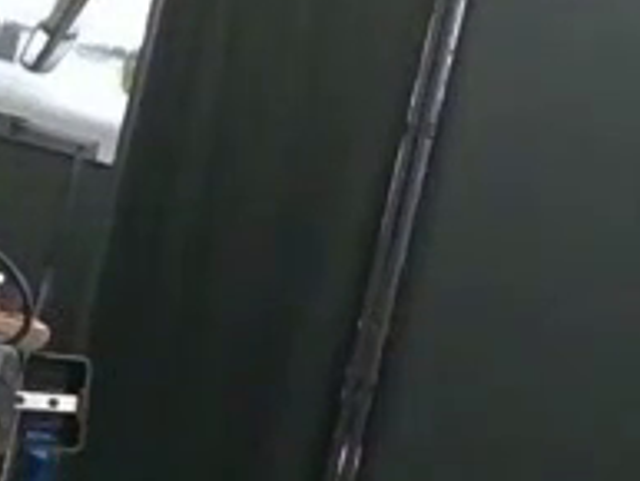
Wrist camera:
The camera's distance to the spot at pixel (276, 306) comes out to 1.61 meters.
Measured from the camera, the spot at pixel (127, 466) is 1.66 meters away.
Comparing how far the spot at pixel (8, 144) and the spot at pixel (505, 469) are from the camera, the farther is the spot at pixel (8, 144).
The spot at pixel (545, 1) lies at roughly 1.58 meters from the camera.
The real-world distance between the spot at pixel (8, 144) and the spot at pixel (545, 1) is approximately 3.82 meters.
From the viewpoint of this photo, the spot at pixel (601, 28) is 1.58 meters away.
